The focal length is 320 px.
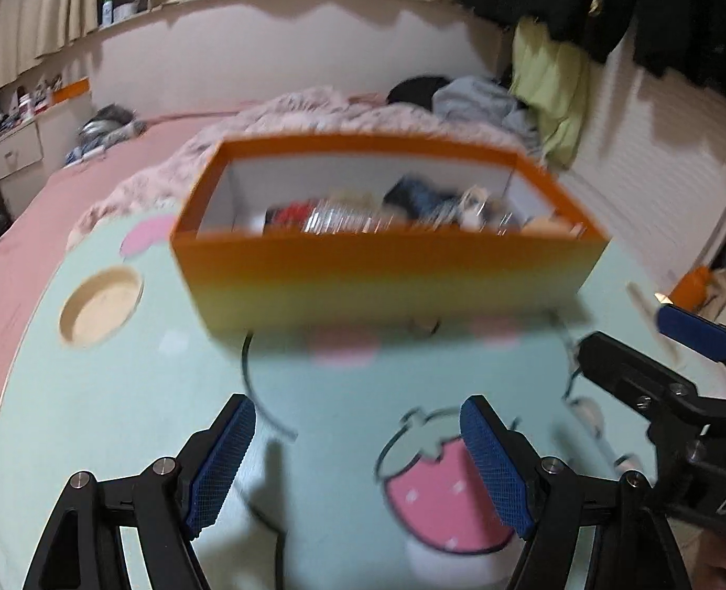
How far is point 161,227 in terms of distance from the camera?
23.0 cm

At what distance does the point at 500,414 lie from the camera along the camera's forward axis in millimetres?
143

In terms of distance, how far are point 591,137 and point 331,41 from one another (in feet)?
2.903

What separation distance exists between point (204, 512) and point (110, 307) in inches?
7.15

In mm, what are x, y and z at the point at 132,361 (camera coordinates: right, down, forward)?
(-128, 35, 142)

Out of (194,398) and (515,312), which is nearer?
(194,398)

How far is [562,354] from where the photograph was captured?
0.569 feet

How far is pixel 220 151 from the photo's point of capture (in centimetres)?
18.3

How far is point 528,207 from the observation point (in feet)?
0.770

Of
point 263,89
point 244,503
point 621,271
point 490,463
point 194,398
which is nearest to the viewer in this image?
point 490,463

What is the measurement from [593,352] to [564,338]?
0.331 feet

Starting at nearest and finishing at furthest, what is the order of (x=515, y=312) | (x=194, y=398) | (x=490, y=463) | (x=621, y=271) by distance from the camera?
1. (x=490, y=463)
2. (x=194, y=398)
3. (x=515, y=312)
4. (x=621, y=271)

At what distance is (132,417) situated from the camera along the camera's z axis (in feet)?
0.394

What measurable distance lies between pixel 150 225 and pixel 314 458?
23.7cm

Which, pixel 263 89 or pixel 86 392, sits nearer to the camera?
pixel 86 392

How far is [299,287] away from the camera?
140mm

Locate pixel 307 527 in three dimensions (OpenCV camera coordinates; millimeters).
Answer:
(-21, 91, 101)

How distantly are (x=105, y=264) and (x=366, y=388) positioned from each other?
22.1cm

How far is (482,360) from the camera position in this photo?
16.6 centimetres

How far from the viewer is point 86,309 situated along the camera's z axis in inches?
6.71

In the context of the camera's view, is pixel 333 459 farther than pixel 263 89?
No

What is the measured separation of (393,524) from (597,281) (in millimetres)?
259

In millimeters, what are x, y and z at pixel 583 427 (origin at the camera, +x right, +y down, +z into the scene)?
(125, 72, 138)
